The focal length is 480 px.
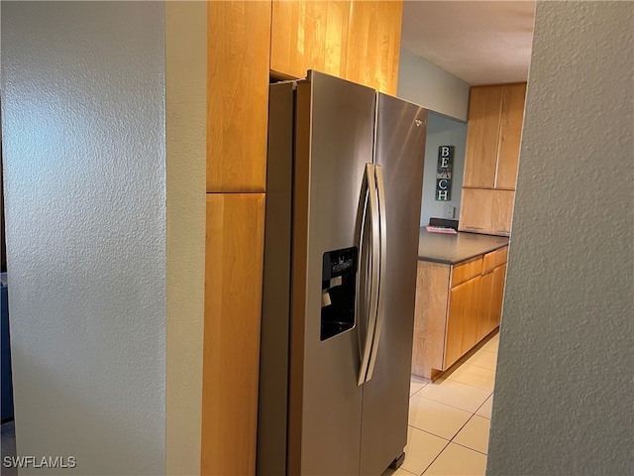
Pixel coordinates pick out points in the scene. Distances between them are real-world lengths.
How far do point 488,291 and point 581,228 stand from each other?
3702mm

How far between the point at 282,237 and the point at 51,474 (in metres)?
1.13

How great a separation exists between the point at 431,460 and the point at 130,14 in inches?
94.6

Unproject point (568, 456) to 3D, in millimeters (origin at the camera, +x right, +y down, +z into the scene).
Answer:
(317, 276, 611)

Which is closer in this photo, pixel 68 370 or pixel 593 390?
pixel 593 390

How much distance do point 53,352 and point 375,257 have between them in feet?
3.86

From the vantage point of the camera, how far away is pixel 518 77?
431cm

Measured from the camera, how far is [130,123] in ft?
4.11

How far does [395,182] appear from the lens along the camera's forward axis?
2090 mm

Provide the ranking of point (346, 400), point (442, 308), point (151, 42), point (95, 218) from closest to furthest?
point (151, 42) → point (95, 218) → point (346, 400) → point (442, 308)

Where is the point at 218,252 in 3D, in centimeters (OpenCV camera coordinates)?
(-31, 4, 150)

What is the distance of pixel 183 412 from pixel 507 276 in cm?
102

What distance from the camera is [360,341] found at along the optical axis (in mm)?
1969

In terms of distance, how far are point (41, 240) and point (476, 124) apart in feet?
13.8

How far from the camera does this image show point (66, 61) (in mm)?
1388

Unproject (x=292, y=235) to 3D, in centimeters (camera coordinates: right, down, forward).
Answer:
(-8, -1, 165)

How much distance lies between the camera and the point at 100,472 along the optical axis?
1.50 m

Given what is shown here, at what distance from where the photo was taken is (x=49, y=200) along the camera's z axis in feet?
4.92

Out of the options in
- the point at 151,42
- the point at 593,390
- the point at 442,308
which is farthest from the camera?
the point at 442,308

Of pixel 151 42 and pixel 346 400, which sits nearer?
pixel 151 42

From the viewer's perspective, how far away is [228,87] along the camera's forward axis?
1456 mm

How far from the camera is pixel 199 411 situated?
1.39 metres

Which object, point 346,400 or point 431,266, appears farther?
point 431,266
